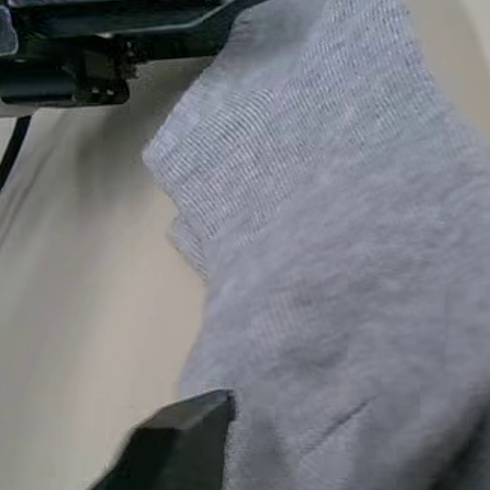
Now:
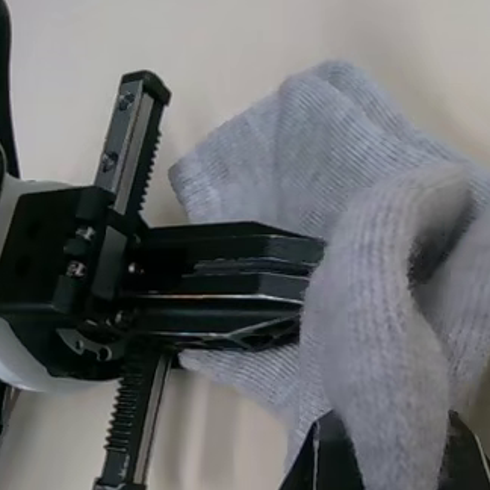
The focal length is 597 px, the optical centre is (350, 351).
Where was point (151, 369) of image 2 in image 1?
moved
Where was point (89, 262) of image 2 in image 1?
moved
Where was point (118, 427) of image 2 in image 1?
moved
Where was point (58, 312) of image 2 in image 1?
moved
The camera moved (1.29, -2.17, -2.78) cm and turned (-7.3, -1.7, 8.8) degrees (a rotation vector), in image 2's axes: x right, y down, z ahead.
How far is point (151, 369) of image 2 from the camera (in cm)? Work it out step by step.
Match in image 1: it moved, so can't triangulate
Estimated depth ≈ 17.9 cm
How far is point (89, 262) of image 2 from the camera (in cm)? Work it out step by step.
Match in image 1: it moved, so can't triangulate
Estimated depth ≈ 15.0 cm
